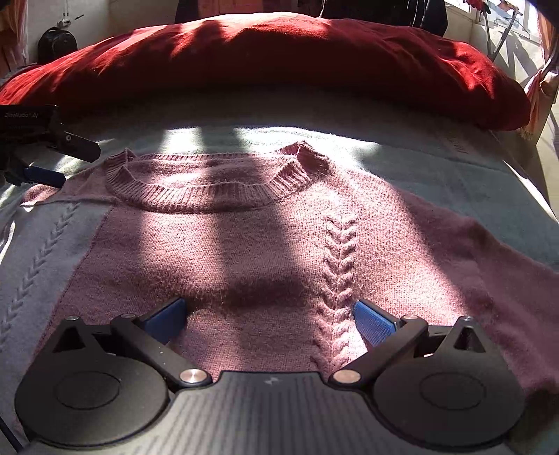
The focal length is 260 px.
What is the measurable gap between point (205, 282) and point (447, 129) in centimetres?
45.1

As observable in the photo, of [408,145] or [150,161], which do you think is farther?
[408,145]

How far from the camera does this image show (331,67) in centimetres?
34.2

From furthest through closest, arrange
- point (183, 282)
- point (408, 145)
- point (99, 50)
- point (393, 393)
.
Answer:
1. point (99, 50)
2. point (408, 145)
3. point (183, 282)
4. point (393, 393)

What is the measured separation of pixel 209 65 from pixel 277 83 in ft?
0.385

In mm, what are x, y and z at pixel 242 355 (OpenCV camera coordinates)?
(-14, 56, 117)

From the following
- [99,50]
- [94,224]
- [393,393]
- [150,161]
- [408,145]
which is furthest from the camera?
[99,50]

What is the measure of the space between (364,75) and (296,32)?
5.21 inches

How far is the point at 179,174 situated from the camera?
0.720 ft

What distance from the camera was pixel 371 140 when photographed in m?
0.284

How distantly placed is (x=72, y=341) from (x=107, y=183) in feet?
0.646

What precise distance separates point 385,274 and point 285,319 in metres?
0.069

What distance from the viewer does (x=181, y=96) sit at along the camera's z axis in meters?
0.384

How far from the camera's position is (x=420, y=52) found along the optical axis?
34.8cm

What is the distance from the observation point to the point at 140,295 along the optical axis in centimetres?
13.8

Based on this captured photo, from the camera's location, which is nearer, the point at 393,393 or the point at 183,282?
the point at 393,393

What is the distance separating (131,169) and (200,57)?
24.6 centimetres

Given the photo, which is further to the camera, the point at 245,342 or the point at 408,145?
the point at 408,145

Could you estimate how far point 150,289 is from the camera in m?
0.141

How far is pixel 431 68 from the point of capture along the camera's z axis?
13.17 inches

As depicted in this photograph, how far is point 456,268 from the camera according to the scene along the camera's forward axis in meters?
0.152

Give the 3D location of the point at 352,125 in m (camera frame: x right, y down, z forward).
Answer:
(0.107, -0.151, 0.308)

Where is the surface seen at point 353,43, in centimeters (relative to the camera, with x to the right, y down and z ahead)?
(13.4, -32.1, 32.2)
